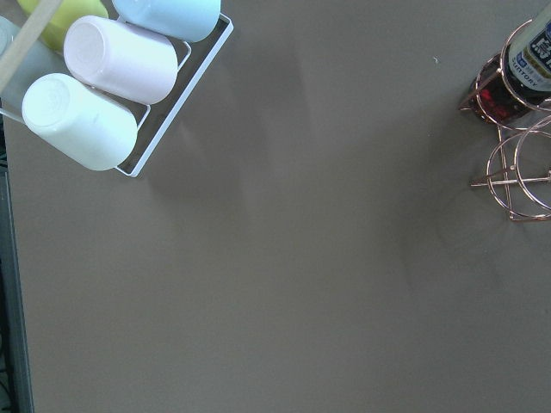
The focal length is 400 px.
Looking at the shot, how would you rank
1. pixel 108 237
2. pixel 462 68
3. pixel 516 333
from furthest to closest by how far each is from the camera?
1. pixel 108 237
2. pixel 462 68
3. pixel 516 333

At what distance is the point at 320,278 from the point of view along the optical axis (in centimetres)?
46.1

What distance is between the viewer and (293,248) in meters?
0.467

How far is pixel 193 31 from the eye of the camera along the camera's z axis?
1.312 feet

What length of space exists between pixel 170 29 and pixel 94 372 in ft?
1.313

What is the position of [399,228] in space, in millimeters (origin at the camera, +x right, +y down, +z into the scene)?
(141, 22, 455)

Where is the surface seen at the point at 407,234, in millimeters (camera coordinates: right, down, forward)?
(149, 29, 453)

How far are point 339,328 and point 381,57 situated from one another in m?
0.320

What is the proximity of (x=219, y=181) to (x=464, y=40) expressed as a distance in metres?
0.330

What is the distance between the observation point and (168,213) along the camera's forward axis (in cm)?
48.8

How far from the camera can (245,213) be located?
47.7 centimetres

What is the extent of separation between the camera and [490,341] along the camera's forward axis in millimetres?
434

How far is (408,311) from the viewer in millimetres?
446

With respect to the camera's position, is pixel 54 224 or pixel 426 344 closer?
pixel 426 344

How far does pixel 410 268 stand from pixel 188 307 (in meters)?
0.260

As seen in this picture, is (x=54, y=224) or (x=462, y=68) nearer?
(x=462, y=68)

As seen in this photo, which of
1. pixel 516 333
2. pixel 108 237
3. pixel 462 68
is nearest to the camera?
pixel 516 333

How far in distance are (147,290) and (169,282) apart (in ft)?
0.093

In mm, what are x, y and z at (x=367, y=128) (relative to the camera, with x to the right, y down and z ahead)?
(107, -94, 469)

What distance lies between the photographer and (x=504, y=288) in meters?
0.436

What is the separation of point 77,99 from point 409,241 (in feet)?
1.189

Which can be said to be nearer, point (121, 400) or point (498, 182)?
point (498, 182)

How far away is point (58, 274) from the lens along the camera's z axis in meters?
0.497
